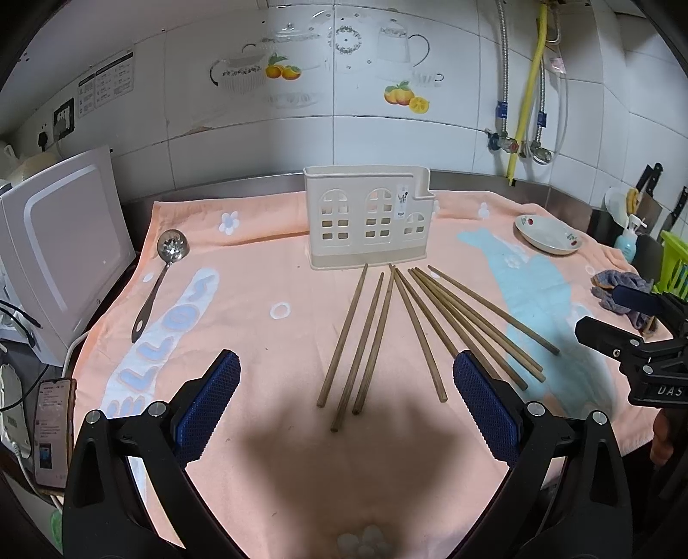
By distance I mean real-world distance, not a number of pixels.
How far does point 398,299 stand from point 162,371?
0.987ft

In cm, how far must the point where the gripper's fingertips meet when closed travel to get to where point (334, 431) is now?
11.0

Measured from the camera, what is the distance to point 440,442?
0.587 ft

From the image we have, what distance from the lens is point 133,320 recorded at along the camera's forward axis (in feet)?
0.934

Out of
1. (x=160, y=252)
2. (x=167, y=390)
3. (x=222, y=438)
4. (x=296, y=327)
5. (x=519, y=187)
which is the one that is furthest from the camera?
(x=519, y=187)

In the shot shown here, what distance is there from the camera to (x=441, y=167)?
1.738 ft

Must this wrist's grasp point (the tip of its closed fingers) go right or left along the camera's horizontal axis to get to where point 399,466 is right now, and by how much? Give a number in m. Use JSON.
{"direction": "right", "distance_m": 0.041}

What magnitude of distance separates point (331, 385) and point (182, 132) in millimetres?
506

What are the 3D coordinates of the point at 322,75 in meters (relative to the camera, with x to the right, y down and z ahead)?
(-0.045, -0.373, 0.383)

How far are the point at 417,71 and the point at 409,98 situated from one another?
2.64 inches

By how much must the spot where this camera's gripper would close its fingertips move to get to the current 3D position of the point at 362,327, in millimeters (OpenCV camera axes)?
(18, 21, 167)

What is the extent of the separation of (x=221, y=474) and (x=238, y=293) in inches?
9.56

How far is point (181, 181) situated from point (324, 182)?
12.99 inches

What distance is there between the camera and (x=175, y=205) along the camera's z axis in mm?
411

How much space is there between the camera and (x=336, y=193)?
0.335m

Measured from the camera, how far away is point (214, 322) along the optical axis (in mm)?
295

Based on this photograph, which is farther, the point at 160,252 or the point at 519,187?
the point at 519,187

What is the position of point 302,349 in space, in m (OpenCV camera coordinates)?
(-0.046, 0.074, 0.267)

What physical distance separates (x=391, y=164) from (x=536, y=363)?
1.475 feet

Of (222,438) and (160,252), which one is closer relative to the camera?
(222,438)

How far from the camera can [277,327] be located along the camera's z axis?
293mm

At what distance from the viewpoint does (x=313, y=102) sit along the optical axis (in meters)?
0.411

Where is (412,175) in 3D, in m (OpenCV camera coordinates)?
(0.090, -0.142, 0.340)

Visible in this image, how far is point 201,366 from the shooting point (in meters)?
0.238

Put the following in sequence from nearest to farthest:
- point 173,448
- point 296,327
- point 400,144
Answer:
point 173,448, point 296,327, point 400,144

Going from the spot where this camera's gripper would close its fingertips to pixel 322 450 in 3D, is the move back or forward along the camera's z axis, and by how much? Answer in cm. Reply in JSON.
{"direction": "forward", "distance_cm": 4.6}

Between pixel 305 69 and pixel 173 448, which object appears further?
pixel 305 69
